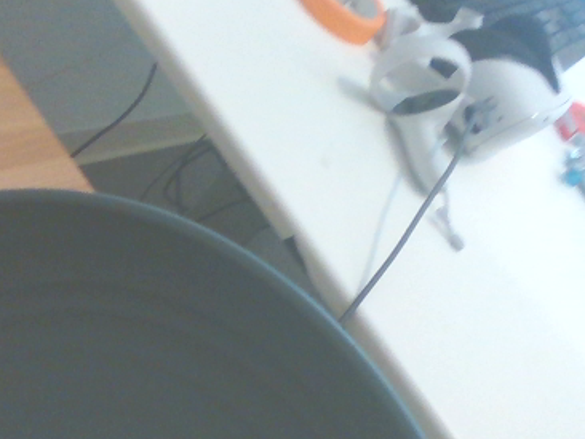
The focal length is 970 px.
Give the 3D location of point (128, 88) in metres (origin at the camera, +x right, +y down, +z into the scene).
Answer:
(-0.277, -0.222, 1.663)

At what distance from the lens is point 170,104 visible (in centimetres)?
178.0

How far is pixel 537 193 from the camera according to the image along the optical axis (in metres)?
1.040

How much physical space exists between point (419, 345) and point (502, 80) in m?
0.317

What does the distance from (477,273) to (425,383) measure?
176 millimetres

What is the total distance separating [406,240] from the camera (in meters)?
0.764

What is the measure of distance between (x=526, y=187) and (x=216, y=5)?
0.390 metres

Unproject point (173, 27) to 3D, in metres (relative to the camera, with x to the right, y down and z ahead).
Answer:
(-0.096, -0.155, 0.798)

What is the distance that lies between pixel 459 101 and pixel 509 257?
15.5 centimetres

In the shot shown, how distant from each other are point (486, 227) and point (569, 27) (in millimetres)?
556

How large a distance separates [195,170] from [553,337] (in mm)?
552

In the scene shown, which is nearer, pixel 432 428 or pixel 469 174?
pixel 432 428

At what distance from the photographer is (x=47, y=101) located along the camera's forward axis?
5.036 ft

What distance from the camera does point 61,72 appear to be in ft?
4.943

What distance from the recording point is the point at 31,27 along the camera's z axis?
4.545 feet

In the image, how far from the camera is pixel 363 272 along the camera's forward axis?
750 mm

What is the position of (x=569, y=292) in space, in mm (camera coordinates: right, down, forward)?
(272, 72, 949)

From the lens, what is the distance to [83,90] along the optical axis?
158.6cm

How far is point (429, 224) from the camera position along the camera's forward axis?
0.858m
